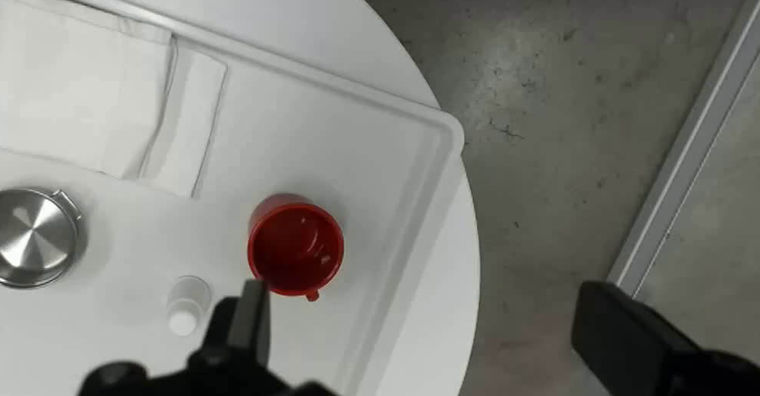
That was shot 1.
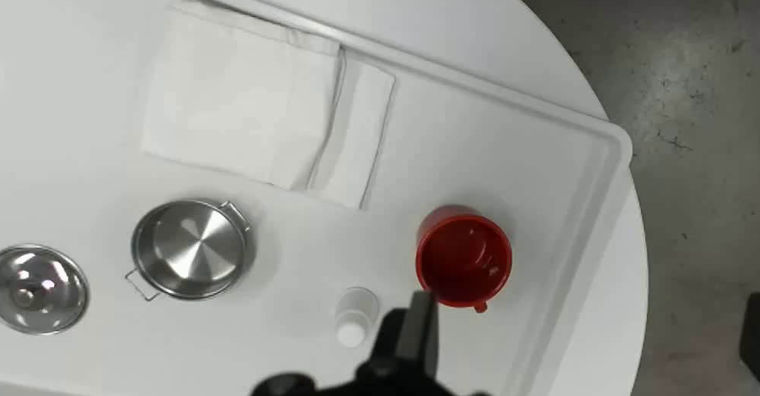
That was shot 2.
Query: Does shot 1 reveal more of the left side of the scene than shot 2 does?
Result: no
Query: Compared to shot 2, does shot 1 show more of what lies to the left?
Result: no
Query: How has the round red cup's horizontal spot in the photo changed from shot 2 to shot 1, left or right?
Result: left
